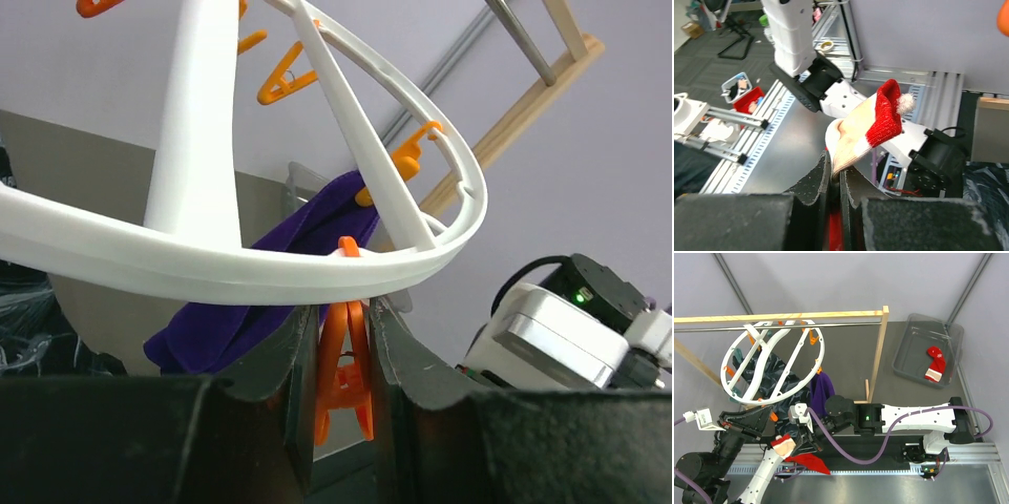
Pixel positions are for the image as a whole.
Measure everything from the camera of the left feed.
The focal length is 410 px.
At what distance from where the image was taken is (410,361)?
86 mm

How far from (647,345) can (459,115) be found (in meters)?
1.048

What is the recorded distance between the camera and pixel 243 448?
4.8cm

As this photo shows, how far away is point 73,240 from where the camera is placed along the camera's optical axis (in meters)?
0.078

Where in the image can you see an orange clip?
(343,368)

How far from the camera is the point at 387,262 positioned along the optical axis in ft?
0.417

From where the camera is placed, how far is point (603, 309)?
0.215m

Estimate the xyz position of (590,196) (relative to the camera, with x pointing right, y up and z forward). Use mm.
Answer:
(524, 117, 854)

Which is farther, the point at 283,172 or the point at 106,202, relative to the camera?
the point at 283,172

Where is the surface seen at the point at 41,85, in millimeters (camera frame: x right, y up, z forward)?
(-535, 298, 723)

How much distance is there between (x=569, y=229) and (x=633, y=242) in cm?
12.0

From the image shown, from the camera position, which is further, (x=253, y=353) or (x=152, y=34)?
(x=152, y=34)

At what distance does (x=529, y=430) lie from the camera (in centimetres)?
3.1

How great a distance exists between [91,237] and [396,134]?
46.86 inches

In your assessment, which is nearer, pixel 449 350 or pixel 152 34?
pixel 152 34

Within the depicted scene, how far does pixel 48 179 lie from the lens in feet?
2.163

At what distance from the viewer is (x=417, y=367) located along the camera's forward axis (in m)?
0.083

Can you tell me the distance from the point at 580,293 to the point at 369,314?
16.3cm
